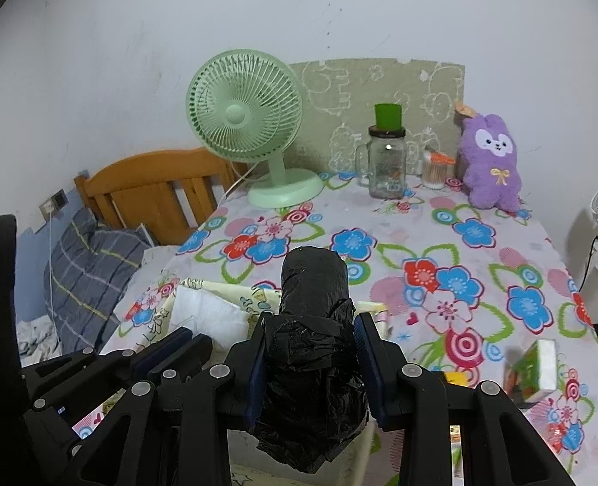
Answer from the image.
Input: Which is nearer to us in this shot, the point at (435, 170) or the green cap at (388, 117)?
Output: the green cap
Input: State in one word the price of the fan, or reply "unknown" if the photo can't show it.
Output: Unknown
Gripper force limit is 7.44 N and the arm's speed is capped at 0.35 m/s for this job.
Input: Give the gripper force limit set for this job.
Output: 7.44 N
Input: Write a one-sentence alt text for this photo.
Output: A robot gripper holds a black plastic-wrapped object over a table with a fan, a glass jar and a plush toy.
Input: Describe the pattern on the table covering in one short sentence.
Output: It has colorful flowers, green leaf outlines and round swirls on a pale background.
